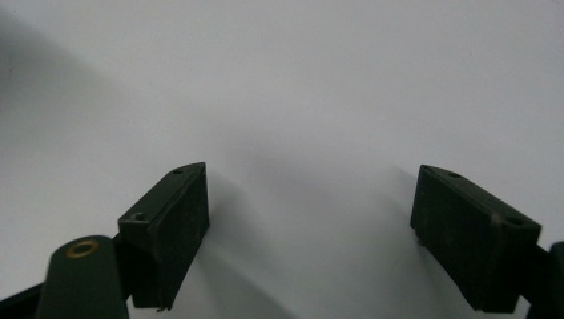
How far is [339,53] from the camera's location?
0.484ft

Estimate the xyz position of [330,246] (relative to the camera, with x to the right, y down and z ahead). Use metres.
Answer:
(0.017, 0.031, 0.101)

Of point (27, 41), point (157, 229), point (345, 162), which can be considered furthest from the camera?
point (27, 41)

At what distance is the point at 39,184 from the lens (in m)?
0.112

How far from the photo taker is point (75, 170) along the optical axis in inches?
4.51

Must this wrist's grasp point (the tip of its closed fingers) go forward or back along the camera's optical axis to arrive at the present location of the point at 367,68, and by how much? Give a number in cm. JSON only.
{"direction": "forward", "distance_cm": 3.0}

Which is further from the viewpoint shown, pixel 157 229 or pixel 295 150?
pixel 295 150

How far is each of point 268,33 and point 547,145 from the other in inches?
5.45

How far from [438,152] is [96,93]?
15.4 centimetres

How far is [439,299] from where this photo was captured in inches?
3.68

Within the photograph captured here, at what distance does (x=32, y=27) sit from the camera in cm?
15.6

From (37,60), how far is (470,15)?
23.2cm

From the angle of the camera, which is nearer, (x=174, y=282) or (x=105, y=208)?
(x=174, y=282)

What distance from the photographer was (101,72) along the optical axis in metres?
0.140

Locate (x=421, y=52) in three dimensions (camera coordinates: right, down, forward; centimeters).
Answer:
(7.2, -5.5, 14.9)

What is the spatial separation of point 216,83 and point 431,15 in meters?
0.128

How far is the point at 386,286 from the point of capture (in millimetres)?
95

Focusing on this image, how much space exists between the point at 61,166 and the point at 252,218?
0.263 ft

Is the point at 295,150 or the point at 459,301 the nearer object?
the point at 459,301

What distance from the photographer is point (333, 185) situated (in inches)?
4.43

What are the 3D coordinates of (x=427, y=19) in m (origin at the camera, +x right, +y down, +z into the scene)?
(0.082, -0.079, 0.162)

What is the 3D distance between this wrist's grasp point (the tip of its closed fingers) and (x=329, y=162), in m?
0.013

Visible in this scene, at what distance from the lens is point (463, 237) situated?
6.8cm

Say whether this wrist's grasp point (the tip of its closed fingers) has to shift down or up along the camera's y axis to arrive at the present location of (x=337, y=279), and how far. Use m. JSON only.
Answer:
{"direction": "down", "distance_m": 0.034}

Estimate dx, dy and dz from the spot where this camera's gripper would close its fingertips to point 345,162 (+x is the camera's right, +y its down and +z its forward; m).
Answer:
(0.017, -0.005, 0.005)

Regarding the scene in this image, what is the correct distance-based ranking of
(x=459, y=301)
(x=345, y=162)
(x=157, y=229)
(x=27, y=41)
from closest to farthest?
(x=157, y=229)
(x=459, y=301)
(x=345, y=162)
(x=27, y=41)
